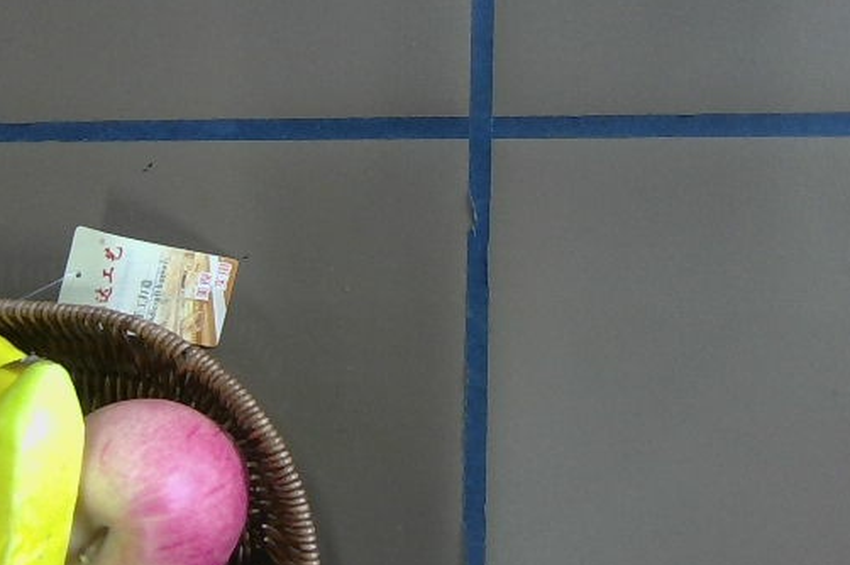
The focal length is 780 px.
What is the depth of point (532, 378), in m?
0.346
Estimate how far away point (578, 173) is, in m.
0.345
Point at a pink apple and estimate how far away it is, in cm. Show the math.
Pixel: (163, 493)
Endpoints: (78, 501), (244, 524)
Apparent size = √((244 - 78)² + (524 - 501)²) = 168 px
Real size ≈ 6.3 cm
Distance = focal length · real size / apparent size = 780 · 6.3 / 168 = 29.2 cm
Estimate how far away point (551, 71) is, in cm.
34.8
